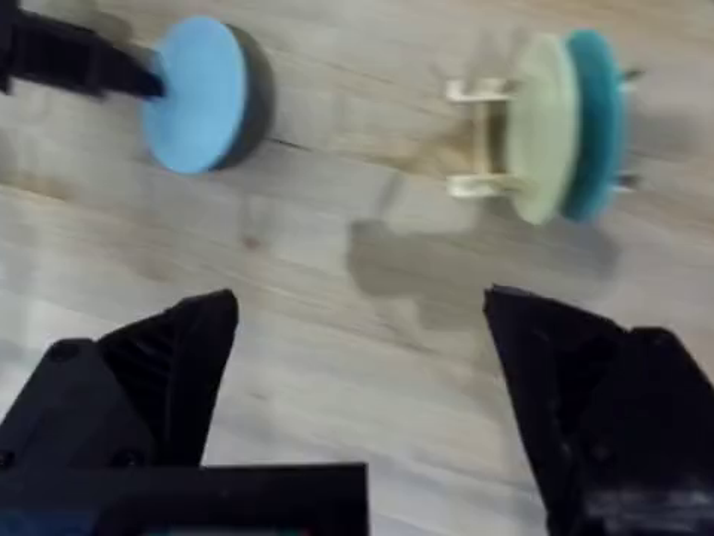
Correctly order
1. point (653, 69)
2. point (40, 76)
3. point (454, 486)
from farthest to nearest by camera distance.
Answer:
point (454, 486)
point (653, 69)
point (40, 76)

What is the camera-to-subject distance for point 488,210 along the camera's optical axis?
0.414 meters

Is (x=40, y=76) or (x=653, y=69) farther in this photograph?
(x=653, y=69)

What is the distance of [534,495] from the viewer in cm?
44.2

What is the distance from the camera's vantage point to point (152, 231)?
0.453 meters

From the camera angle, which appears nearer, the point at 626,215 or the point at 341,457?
the point at 626,215

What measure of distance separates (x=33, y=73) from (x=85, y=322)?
217 mm

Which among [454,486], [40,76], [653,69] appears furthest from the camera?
[454,486]

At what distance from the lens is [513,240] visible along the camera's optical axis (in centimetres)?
41.5

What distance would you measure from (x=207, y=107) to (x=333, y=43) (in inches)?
4.21

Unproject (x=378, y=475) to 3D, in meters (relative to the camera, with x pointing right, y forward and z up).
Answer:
(0.018, 0.459, -0.174)

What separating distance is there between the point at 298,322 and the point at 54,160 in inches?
9.68

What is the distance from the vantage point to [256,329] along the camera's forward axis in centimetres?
45.4

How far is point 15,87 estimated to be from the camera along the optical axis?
449 mm

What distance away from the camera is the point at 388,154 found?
418mm

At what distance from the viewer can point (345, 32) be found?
409 mm

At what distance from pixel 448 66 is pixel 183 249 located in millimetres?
256

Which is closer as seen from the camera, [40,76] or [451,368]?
[40,76]

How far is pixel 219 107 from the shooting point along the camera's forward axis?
39.3 cm

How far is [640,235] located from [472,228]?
0.123 m

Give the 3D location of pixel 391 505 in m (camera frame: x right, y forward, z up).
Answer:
(0.029, 0.462, -0.200)

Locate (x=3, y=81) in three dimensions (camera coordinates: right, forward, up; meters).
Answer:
(-0.227, 0.347, 0.120)

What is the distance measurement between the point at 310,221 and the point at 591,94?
0.222 meters
